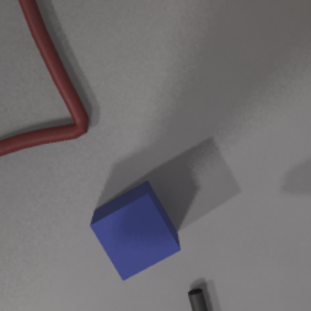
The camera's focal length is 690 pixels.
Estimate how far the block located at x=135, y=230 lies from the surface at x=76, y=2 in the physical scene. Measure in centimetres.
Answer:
Approximately 7.2 centimetres.
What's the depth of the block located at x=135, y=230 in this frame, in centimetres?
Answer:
It's roughly 20.5 centimetres from the lens.
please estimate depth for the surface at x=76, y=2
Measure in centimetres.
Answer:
About 21.4 centimetres.
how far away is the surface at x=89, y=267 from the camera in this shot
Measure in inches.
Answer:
Roughly 9.0 inches from the viewpoint.
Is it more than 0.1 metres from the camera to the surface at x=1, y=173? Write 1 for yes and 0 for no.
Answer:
1
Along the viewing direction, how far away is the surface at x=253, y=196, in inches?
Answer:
Roughly 8.8 inches.
